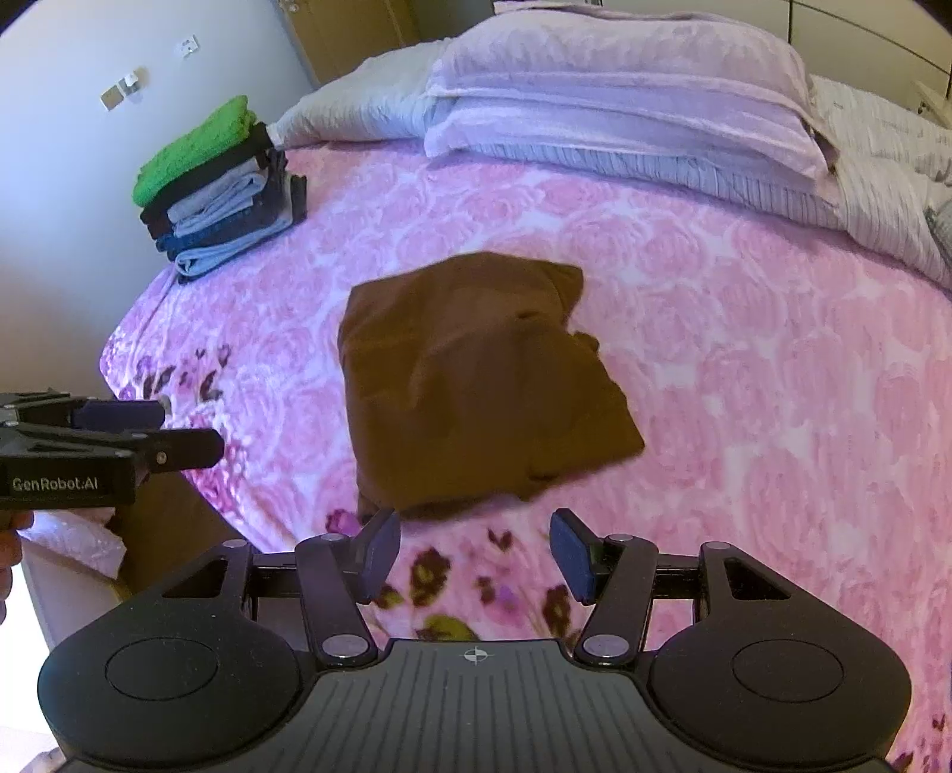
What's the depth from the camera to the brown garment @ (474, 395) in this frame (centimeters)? Approximately 46 centimeters.
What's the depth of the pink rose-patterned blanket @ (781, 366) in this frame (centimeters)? Approximately 45 centimeters.
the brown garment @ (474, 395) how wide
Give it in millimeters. I'd estimate 280 millimeters.
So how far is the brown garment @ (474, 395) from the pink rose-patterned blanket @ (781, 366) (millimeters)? I'd say 384 millimeters.
